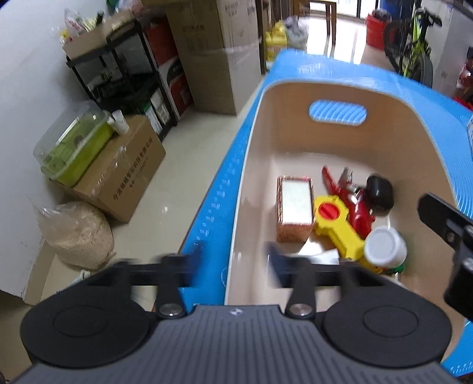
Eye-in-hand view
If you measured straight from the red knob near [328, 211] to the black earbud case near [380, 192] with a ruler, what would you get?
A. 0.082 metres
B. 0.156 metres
A
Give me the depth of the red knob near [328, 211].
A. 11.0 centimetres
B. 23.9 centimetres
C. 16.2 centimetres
B
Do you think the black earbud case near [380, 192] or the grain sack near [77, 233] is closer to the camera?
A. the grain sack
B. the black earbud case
B
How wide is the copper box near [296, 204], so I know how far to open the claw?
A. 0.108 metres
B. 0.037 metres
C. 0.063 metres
B
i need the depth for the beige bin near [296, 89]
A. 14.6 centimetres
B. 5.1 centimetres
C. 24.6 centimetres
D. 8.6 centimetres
C
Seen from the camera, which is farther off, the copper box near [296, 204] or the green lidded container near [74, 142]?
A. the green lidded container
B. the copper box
A
